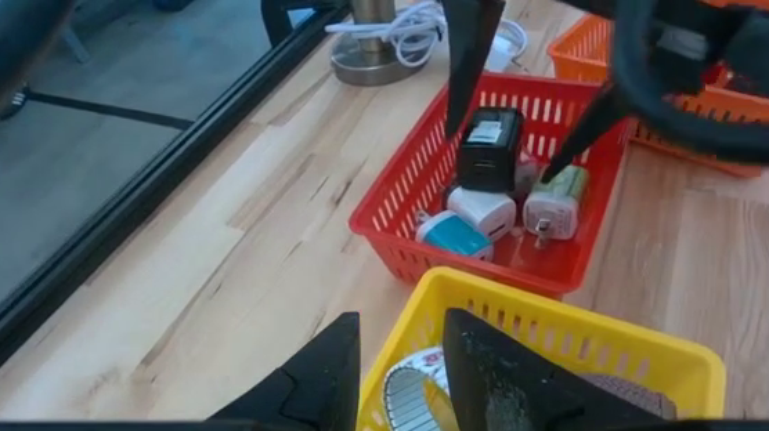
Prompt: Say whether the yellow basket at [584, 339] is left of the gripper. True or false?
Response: false

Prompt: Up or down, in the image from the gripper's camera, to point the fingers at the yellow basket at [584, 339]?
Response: down

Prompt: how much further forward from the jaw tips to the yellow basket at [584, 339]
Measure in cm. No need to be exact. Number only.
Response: 6

